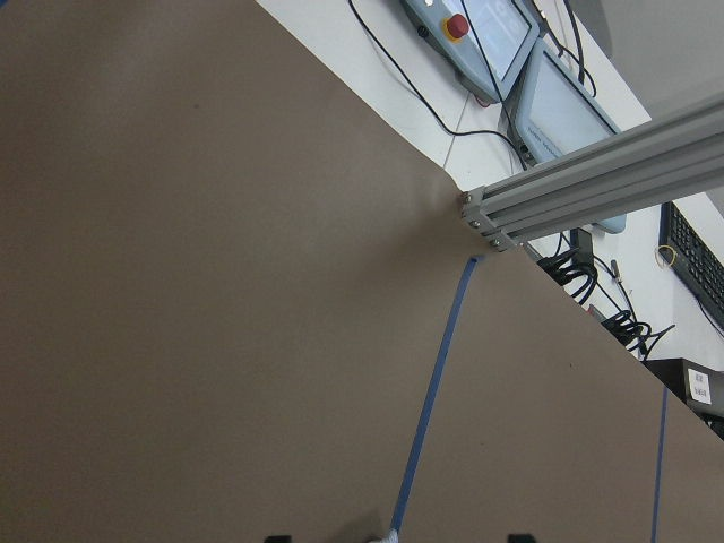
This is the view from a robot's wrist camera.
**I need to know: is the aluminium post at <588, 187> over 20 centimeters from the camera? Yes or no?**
Yes

